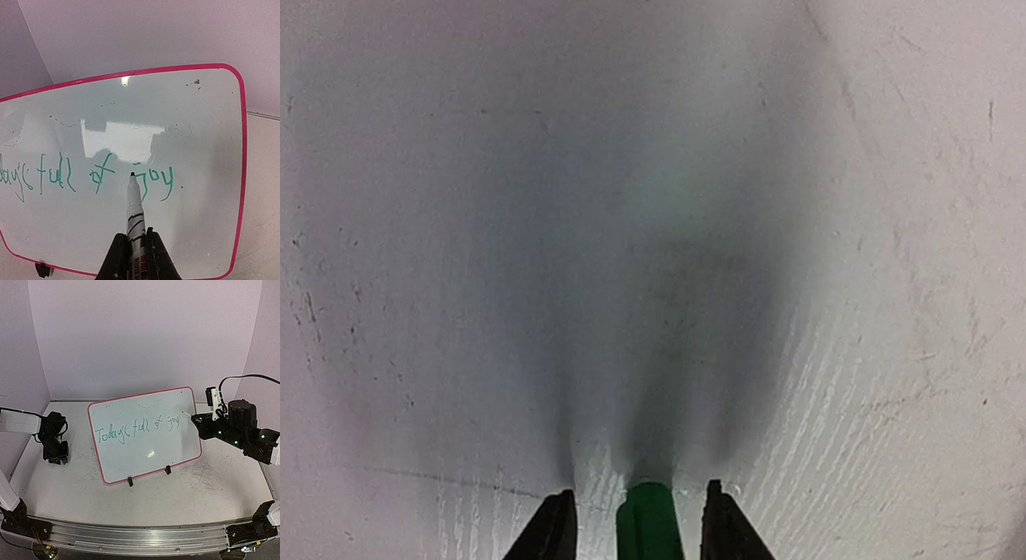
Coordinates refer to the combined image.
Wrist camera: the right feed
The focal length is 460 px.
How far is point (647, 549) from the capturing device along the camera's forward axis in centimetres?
8.4

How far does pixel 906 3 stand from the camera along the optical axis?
0.08m

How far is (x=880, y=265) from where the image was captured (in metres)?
0.09

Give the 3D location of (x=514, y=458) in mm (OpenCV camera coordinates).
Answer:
(-32, 42, 99)

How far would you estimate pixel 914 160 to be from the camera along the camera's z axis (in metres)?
0.09

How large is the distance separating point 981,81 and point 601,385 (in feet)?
0.37

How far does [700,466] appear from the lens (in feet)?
0.34

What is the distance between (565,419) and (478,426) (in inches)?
0.79

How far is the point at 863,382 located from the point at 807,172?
0.05 metres

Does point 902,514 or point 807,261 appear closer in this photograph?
point 807,261

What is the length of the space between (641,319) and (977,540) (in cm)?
16.3

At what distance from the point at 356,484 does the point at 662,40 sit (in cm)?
13.0

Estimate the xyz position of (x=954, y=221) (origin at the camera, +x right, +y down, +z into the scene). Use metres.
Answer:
(0.070, -0.013, 0.091)

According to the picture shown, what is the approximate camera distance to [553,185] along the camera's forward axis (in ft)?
0.28

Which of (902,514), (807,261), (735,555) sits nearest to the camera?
(735,555)

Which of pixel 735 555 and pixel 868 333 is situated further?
pixel 868 333

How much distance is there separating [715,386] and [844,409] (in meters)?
0.03

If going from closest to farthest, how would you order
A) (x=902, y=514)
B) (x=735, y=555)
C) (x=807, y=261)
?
(x=735, y=555) → (x=807, y=261) → (x=902, y=514)

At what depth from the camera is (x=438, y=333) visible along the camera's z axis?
0.09 m

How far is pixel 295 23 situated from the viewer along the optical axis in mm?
68

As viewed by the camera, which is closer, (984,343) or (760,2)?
(760,2)

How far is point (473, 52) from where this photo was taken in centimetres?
7.5

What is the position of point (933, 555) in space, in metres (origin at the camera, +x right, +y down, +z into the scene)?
(0.103, 0.100, 0.127)
